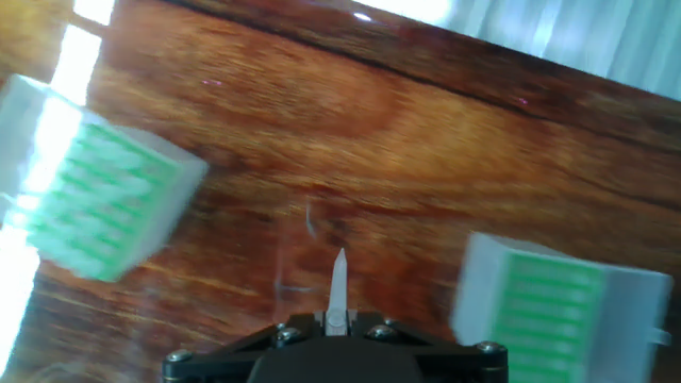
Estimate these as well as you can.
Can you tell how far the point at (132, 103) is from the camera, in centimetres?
55.2 centimetres
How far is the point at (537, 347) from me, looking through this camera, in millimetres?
443 millimetres
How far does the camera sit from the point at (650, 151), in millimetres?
565 millimetres
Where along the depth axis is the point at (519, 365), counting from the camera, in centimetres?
44.3 centimetres
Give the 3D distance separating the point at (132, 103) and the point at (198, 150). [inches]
3.6 inches
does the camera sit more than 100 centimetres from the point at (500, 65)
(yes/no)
No
